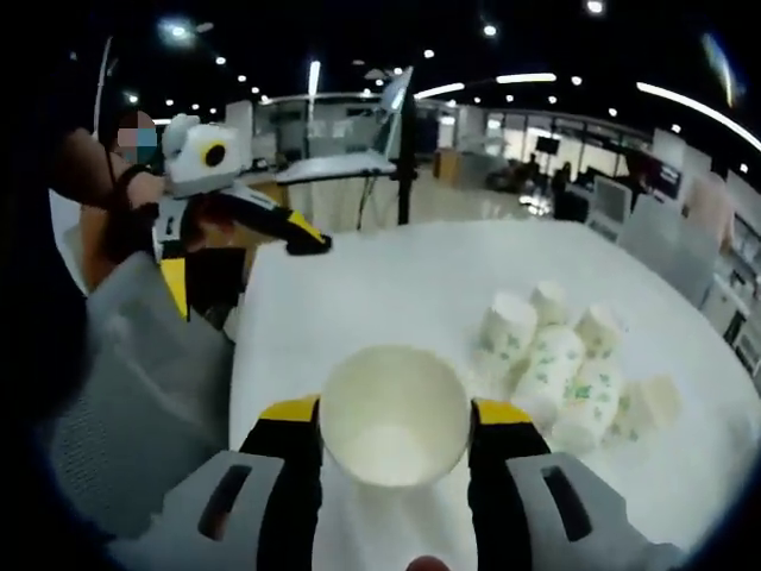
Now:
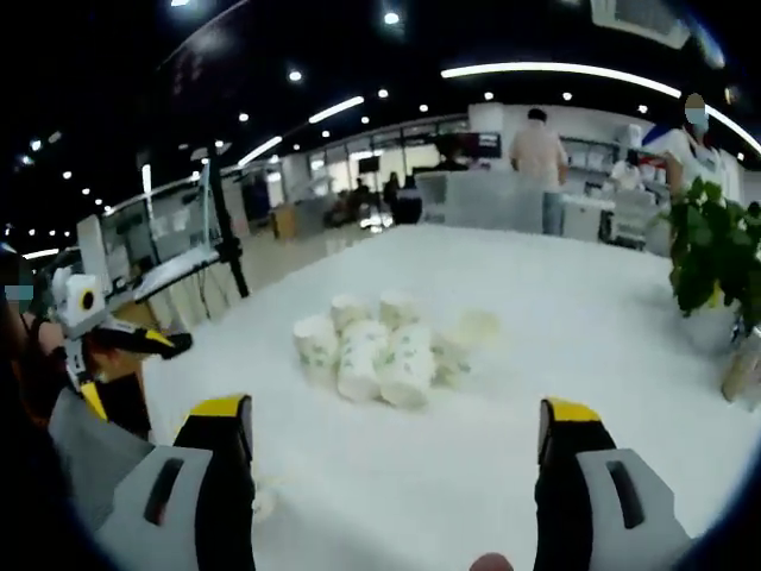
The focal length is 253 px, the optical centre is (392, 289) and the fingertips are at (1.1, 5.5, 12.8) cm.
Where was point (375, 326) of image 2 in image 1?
[576, 343]
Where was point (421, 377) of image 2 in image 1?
[601, 429]
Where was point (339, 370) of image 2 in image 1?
[522, 377]
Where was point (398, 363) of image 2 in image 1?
[590, 403]
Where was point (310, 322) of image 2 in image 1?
[513, 300]
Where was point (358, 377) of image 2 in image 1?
[543, 399]
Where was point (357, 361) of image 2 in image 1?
[551, 379]
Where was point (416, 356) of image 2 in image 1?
[608, 403]
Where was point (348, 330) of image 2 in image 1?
[547, 332]
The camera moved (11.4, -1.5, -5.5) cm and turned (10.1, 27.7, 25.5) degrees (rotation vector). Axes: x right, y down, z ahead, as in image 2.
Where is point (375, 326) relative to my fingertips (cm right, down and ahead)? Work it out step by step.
Match in image 1: (576, 343)
Lens distortion: too large to triangulate
Depth: about 32.1 cm
Right of the camera = (x - centre x) * depth / focal length = (375 - 392) * 32.1 / 253 = -2.2 cm
Down from the camera = (y - centre y) * depth / focal length = (326 - 289) * 32.1 / 253 = 4.7 cm
Offset = (right, down, depth) - fingertips = (-2.2, 4.7, 32.1) - (1.1, 5.5, 12.8) = (-3.3, -0.8, 19.3) cm
If I closed now, would that point be between the fingertips? no
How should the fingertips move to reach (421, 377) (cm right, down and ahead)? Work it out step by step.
Match in image 1: (601, 429)
Lens distortion: too large to triangulate
Depth: about 25.4 cm
Right of the camera: about 3.0 cm
Down from the camera: about 9.3 cm
Offset = (right, down, depth) - fingertips = (3.0, 9.3, 25.4) - (1.1, 5.5, 12.8) = (1.9, 3.8, 12.6) cm
If I closed now, would that point be between the fingertips? no
